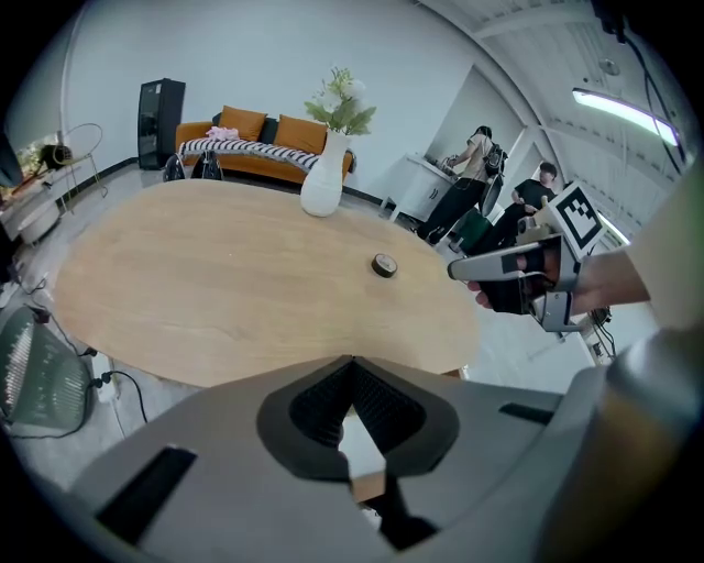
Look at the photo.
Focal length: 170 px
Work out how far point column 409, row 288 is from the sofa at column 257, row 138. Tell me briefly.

Somewhere around 2.05 meters.

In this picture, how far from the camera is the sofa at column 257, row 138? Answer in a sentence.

The depth is 1.26 meters.

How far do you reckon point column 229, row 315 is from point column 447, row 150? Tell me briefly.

About 2.82 meters, straight-line.

